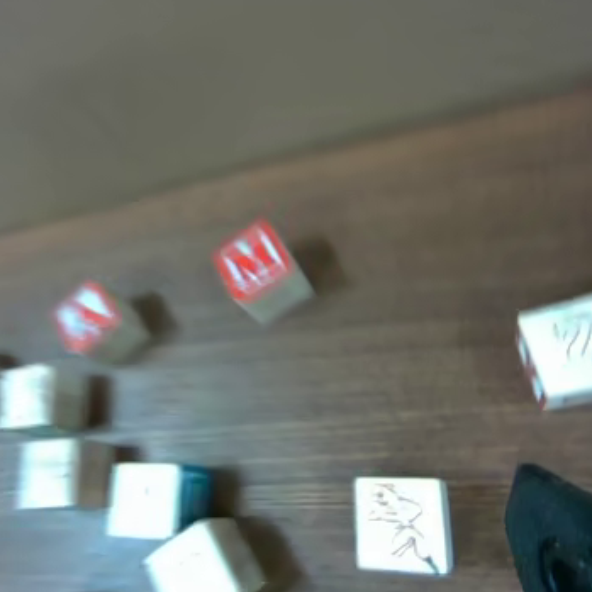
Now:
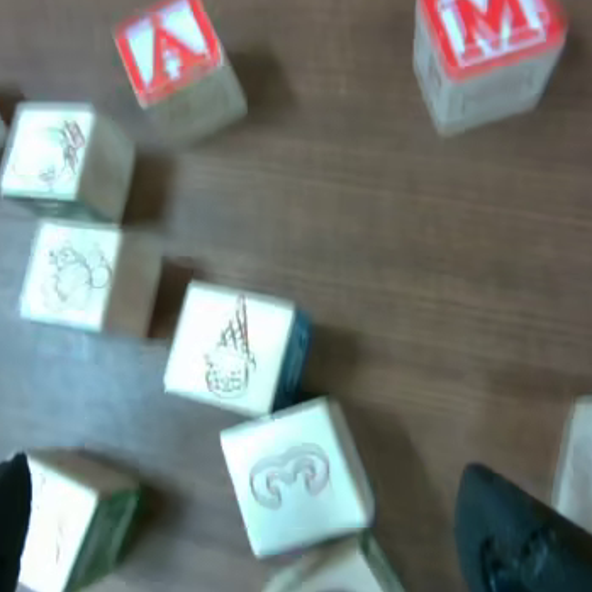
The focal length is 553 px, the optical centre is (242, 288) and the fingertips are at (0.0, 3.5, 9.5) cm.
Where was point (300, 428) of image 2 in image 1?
[190, 541]
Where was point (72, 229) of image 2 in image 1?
[45, 445]
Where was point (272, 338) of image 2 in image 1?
[166, 486]
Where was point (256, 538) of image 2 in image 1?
out of view
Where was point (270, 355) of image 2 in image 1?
[169, 497]
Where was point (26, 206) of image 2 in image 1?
[19, 434]
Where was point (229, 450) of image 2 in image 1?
[154, 566]
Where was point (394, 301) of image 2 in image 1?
[253, 438]
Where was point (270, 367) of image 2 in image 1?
[170, 505]
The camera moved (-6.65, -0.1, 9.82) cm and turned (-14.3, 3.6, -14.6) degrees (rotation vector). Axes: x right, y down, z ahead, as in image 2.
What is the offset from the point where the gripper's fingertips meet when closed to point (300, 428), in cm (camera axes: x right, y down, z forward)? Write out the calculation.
Match in image 1: (190, 541)
Lens distortion: small
Corrected for the turn = (190, 541) rotated by (14.3, -3.6, 14.6) degrees = (118, 368)
Parallax in x = 118 − 300 = -182 px
Pixels from centre = 118 − 242 = -124 px
Depth = (focal length × move right − pixels from centre × move ahead) / parallax = (553 × (-6.65) − (-124) × 9.82) / (-182) = (-3677.45 − (-1217.68)) / (-182) = -2459.77 / (-182) = 13.5 cm
Right of the camera = (x − centre x) × depth / focal length = (300 − 242) × 13.5 / 553 = 1.4 cm
Down from the camera = (y − centre y) × depth / focal length = (428 − 288) × 13.5 / 553 = 3.4 cm
From the fingertips = (right, down, depth) − fingertips = (1.4, 3.4, 13.5) − (0.0, 3.5, 9.5) = (1.4, -0.1, 4.0) cm
If I closed now, would that point be between the fingertips? no
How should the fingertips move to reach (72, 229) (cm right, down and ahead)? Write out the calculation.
Match in image 1: (45, 445)
Lens distortion: small
Corrected for the turn = (45, 445) rotated by (14.3, -3.6, 14.6) degrees = (-5, 248)
Parallax in x = -5 − 72 = -77 px
Pixels from centre = -5 − 242 = -247 px
Depth = (focal length × move right − pixels from centre × move ahead) / parallax = (553 × (-6.65) − (-247) × 9.82) / (-77) = (-3677.45 − (-2425.54)) / (-77) = -1251.91 / (-77) = 16.3 cm
Right of the camera = (x − centre x) × depth / focal length = (72 − 242) × 16.3 / 553 = -5.0 cm
Down from the camera = (y − centre y) × depth / focal length = (229 − 288) × 16.3 / 553 = -1.7 cm
From the fingertips = (right, down, depth) − fingertips = (-5.0, -1.7, 16.3) − (0.0, 3.5, 9.5) = (-5.0, -5.2, 6.8) cm
If I closed now, would that point be between the fingertips? no
